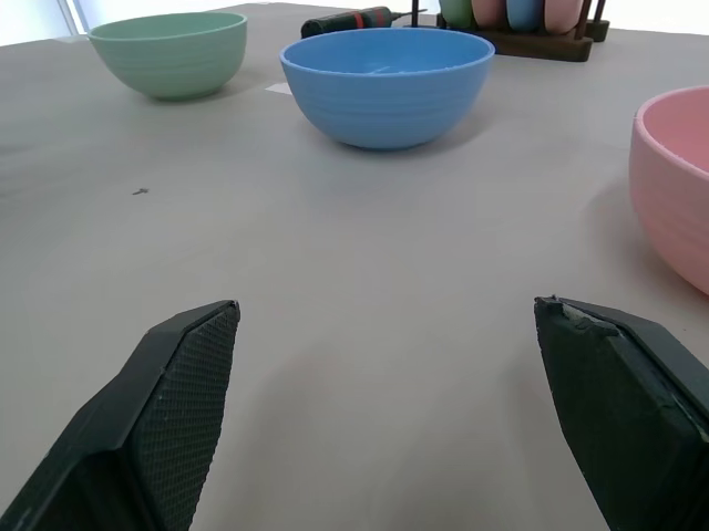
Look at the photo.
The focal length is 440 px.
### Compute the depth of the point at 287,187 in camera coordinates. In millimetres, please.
about 246 millimetres

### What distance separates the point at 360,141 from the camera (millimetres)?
about 263 millimetres

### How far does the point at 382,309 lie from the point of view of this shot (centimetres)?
about 16.7 centimetres

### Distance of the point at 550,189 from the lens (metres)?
about 0.232 metres

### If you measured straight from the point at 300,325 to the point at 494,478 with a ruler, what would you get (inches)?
about 3.2 inches

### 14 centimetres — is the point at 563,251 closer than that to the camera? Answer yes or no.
no

